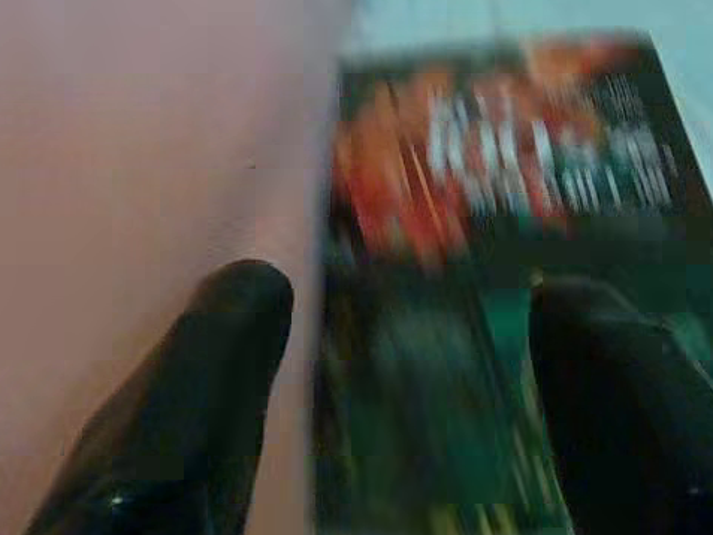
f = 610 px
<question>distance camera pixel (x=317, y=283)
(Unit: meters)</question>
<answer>Depth: 0.189 meters.</answer>
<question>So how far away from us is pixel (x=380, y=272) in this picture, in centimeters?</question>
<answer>It's roughly 18.5 centimeters from the lens.</answer>
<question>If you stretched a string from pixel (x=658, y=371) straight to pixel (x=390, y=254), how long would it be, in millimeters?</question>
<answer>Approximately 124 millimeters.</answer>
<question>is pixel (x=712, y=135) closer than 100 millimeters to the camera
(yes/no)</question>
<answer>no</answer>
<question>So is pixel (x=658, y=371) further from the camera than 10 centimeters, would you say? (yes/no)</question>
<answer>no</answer>
